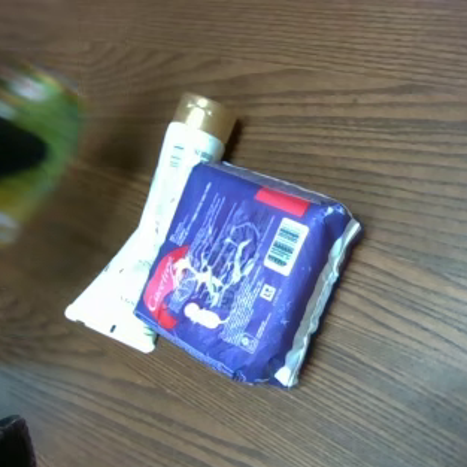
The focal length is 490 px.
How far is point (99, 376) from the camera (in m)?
0.440
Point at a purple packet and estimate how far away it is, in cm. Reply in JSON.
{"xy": [246, 266], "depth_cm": 31.1}
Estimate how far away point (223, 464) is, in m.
0.365
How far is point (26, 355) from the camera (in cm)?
49.5
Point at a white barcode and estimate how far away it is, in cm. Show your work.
Location: (293, 232)
Edge pixels: (275, 271), (296, 223)
Size in the image = √((296 - 275)² + (271 - 223)²) = 52 px
Actual size ≈ 3.2 cm
Distance = focal length × actual size / size in the image = 490 × 3.2 / 52 = 30.2 cm
